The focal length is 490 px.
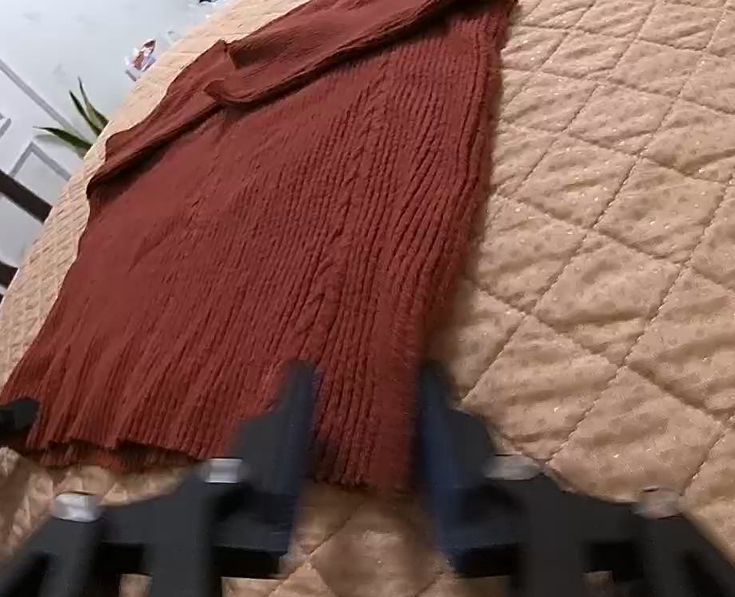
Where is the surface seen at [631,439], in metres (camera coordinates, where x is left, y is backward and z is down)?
(-0.056, -0.092, 0.031)

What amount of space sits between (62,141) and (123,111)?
1243 mm

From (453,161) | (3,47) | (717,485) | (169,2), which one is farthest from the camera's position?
(169,2)

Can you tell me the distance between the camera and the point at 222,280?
0.191 metres

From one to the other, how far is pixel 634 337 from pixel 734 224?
0.133 feet

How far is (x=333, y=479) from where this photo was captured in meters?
0.122

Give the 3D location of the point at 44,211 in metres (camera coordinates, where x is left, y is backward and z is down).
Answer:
(0.601, -0.760, -0.149)

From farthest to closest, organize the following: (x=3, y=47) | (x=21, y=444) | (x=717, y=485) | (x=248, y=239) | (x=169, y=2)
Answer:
1. (x=169, y=2)
2. (x=3, y=47)
3. (x=21, y=444)
4. (x=248, y=239)
5. (x=717, y=485)

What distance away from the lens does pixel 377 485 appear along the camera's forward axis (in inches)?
4.51

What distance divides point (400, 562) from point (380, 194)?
0.375 ft

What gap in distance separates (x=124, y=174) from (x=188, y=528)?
0.359 m

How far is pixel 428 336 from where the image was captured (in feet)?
0.431

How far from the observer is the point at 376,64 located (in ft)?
0.709

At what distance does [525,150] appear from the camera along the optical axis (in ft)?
0.489

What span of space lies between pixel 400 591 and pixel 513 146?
13.7cm

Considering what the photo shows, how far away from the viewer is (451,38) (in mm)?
192

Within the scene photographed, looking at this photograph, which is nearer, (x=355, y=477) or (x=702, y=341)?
(x=702, y=341)

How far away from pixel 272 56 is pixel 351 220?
0.183 meters

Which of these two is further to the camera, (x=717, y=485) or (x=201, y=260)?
(x=201, y=260)

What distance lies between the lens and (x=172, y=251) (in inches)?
9.16

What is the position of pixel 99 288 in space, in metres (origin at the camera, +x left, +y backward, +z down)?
(0.163, -0.267, -0.003)

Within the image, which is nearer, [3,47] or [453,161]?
[453,161]

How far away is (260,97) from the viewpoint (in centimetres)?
26.7
